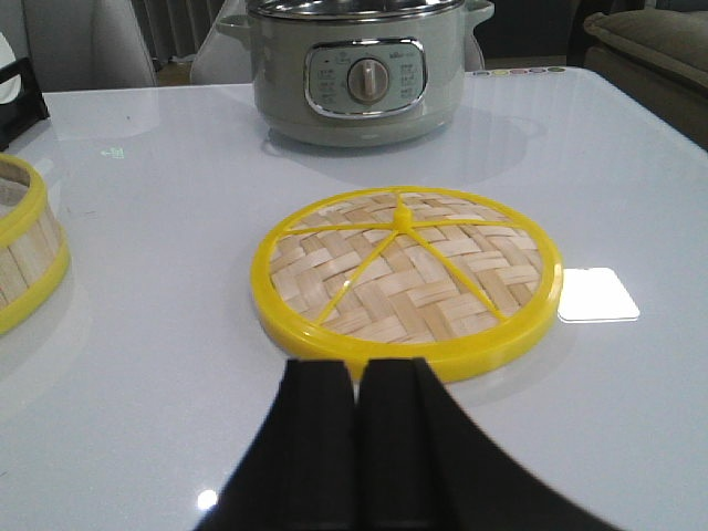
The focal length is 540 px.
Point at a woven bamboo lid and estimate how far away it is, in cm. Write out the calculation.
Location: (446, 277)
Opposite edges: (251, 277), (559, 288)
Span in pixels = sqrt((559 - 251)**2 + (288 - 277)**2) = 308 px
Actual span ~ 20.8 cm
Distance = focal length * actual span / span in pixels = 540 * 20.8 / 308 = 36.5 cm
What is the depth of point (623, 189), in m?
0.509
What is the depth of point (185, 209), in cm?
51.1
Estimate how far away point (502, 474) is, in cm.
7.5
